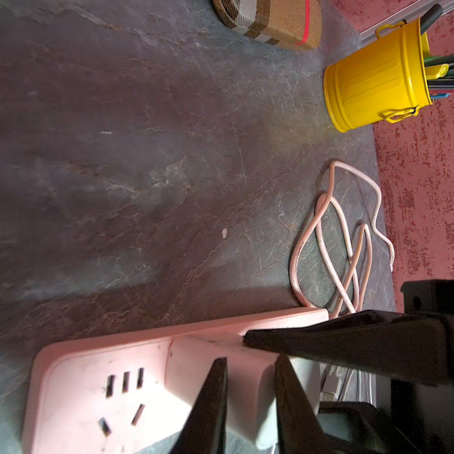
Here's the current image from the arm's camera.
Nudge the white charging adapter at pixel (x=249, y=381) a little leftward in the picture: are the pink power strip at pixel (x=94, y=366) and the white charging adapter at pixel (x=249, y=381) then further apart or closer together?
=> Closer together
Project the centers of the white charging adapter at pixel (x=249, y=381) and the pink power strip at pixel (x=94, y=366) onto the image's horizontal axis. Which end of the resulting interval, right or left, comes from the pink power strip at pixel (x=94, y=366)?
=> Left
